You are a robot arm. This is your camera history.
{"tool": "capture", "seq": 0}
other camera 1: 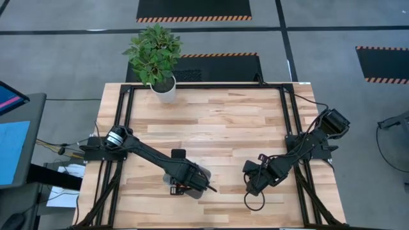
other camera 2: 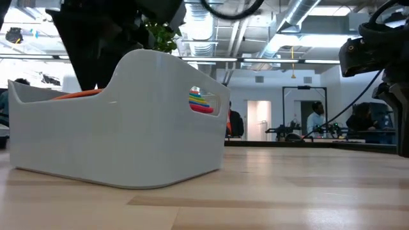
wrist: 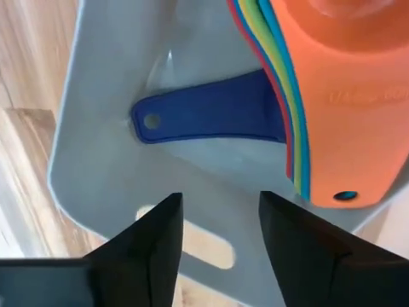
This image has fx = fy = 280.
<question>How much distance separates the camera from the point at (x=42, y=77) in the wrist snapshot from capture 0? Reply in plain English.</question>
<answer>That's 181 millimeters.</answer>
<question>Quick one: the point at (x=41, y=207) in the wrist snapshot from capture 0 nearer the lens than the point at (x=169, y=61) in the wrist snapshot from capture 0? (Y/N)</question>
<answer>N</answer>
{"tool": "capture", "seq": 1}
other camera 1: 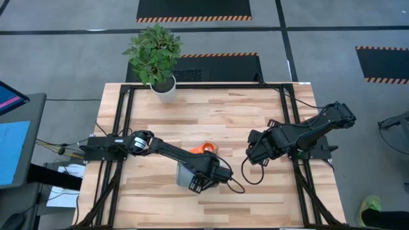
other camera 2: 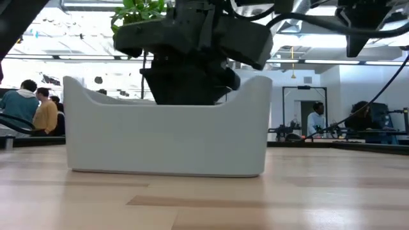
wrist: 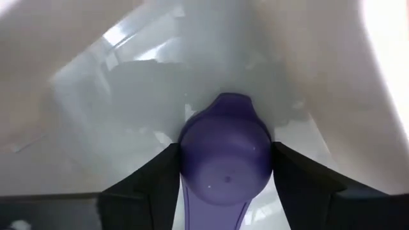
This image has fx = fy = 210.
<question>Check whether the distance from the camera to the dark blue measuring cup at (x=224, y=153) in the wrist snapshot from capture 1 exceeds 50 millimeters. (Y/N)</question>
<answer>Y</answer>
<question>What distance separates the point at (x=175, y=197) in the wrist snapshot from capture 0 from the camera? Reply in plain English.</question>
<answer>Depth: 99 millimeters.</answer>
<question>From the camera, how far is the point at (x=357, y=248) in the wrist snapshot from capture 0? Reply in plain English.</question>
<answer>Close to 63 millimeters.</answer>
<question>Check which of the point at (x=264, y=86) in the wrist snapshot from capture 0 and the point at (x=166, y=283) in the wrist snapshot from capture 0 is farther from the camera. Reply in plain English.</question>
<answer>The point at (x=264, y=86) in the wrist snapshot from capture 0, by depth.</answer>
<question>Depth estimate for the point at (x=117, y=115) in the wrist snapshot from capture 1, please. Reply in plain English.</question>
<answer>110 millimeters from the camera.</answer>
